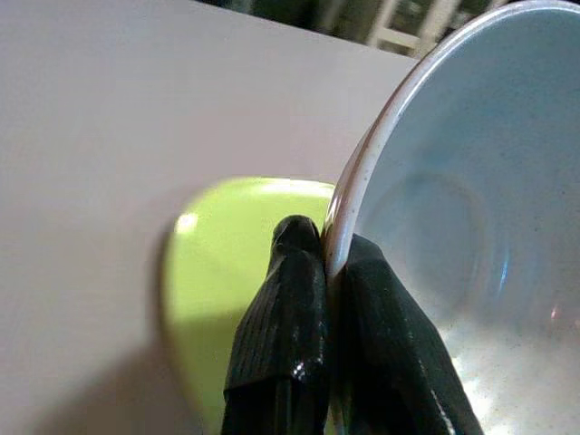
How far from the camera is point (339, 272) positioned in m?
0.074

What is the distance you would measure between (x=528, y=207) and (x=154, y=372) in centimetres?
16.4

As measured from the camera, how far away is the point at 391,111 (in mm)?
75

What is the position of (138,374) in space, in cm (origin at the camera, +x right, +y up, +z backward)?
(-5.8, -6.0, -13.9)

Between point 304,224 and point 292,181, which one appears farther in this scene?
point 292,181

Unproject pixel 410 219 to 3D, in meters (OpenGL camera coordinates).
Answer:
(0.043, -0.002, -0.136)

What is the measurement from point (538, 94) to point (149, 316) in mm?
170

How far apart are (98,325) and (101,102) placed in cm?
17.7

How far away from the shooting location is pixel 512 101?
0.416 feet

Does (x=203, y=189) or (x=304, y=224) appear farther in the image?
(x=203, y=189)

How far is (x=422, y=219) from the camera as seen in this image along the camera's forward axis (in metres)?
0.139

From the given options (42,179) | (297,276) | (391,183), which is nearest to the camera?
(297,276)

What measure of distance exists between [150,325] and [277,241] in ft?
0.325

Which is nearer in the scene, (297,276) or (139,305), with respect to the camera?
(297,276)

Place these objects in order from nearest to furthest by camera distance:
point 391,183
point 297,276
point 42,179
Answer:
point 297,276 < point 391,183 < point 42,179

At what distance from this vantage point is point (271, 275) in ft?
0.236

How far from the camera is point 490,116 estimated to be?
12.9 cm

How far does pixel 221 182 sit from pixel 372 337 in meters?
0.186

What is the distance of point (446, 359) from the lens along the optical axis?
63 millimetres

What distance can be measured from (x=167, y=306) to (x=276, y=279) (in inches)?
4.35

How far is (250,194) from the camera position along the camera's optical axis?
22.0 centimetres

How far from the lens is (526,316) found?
16.1 centimetres

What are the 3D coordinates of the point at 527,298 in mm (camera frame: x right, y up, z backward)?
(102, -36, -161)
